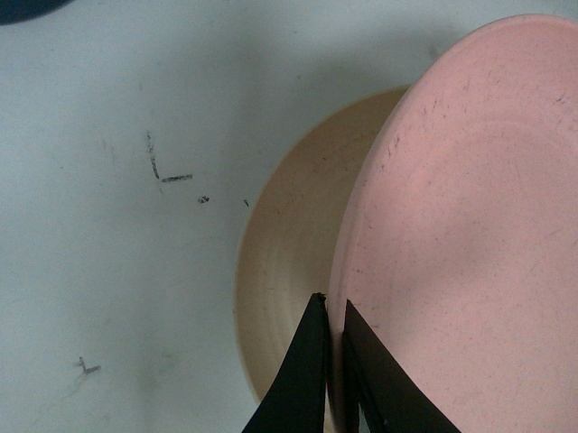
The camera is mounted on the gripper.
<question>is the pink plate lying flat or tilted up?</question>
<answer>tilted up</answer>
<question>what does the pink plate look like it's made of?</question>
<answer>plastic, by the look of it</answer>
<question>Is it the point at x=134, y=380 or the point at x=472, y=246 that's farther from the camera? Tell me briefly.</question>
<answer>the point at x=134, y=380</answer>
<question>Depth of the beige plate at pixel x=289, y=262 from the viewer? I need it in metres. Answer in a sentence.</question>
<answer>I'd say 0.188 meters.</answer>
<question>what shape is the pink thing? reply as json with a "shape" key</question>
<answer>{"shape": "round"}</answer>
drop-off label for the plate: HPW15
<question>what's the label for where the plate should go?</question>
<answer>HPW15</answer>
